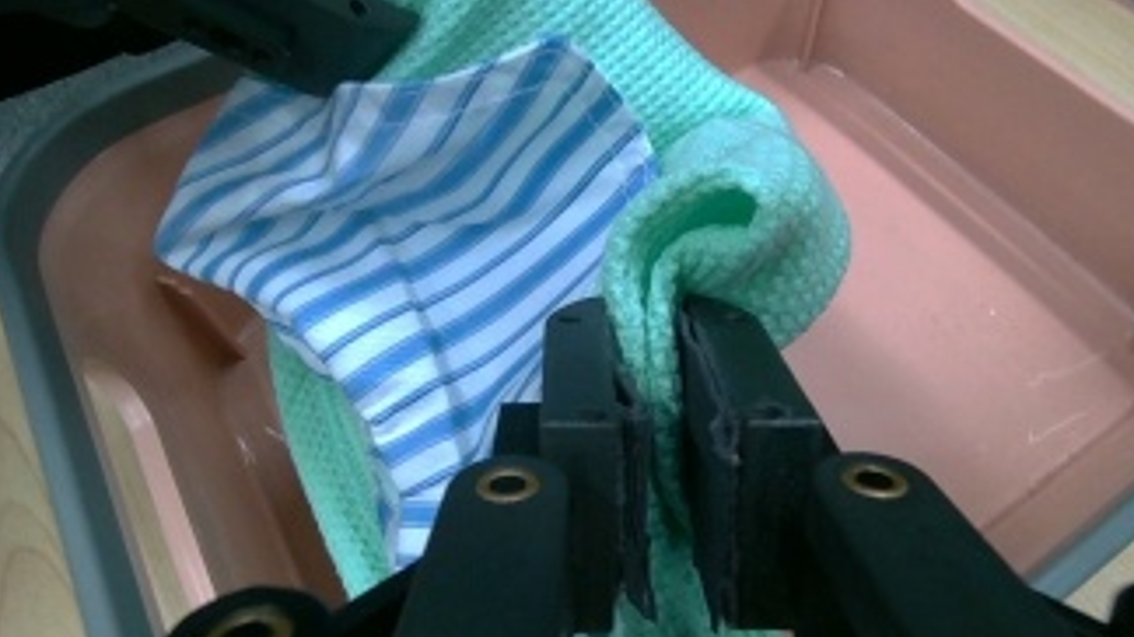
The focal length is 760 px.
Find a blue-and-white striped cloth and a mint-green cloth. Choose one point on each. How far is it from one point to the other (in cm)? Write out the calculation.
Blue-and-white striped cloth: pixel (397, 211), depth: about 13.2 cm
Mint-green cloth: pixel (729, 232), depth: about 9.6 cm
Offset across the image: about 5.1 cm
Depth offset = 13.2 - 9.6 = 3.6 cm
Total distance = sqrt(offset across the image^2 + depth offset^2) = sqrt(5.1^2 + 3.6^2) = 6.2 cm
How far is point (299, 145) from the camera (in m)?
0.131
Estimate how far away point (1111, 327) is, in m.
0.230
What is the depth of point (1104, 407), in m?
0.217
